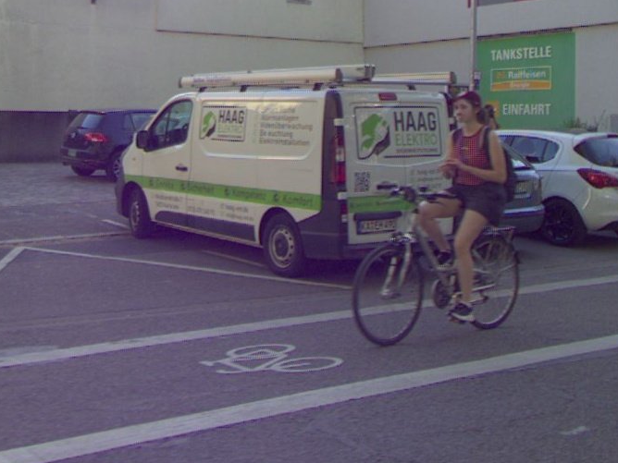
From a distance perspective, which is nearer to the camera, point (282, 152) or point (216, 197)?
point (282, 152)

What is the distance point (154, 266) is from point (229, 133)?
5.56 ft

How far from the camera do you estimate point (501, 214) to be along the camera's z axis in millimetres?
7413

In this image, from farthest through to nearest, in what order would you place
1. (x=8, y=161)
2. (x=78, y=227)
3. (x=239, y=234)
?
(x=8, y=161) → (x=78, y=227) → (x=239, y=234)

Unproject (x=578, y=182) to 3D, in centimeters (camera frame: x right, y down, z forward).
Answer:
(335, -64, 1253)

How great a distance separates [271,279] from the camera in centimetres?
934

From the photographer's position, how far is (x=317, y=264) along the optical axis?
10.2 m

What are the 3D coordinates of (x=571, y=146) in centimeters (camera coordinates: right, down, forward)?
(333, -111, 1272)

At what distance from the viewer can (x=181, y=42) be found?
2674 cm

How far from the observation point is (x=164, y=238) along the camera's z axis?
1158 centimetres

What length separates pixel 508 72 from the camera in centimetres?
2715

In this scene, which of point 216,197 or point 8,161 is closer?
point 216,197

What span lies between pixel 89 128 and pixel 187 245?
7.43m

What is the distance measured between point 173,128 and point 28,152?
11.9 metres

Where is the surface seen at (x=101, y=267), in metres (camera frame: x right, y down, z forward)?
(-2.20, 0.38, 9.52)

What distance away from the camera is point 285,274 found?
9.64 meters

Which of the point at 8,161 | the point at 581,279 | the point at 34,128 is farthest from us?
the point at 34,128

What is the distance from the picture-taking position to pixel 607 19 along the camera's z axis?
24722 mm

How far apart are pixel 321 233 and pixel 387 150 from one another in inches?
42.9

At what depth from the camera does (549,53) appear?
2613cm

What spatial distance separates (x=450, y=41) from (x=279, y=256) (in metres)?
20.1

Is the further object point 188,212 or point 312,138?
point 188,212

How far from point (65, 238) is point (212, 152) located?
2.41 metres
